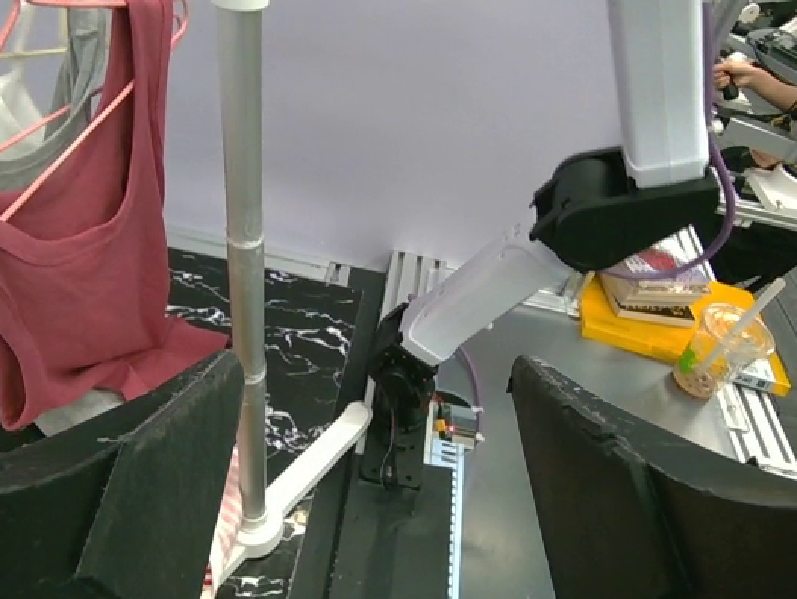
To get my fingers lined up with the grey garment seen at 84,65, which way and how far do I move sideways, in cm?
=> Left by 24.1 centimetres
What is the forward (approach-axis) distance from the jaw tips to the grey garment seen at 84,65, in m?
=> ~0.351 metres
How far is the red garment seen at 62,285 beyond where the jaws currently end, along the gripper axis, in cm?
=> ~22.2 centimetres
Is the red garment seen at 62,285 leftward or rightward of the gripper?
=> Left
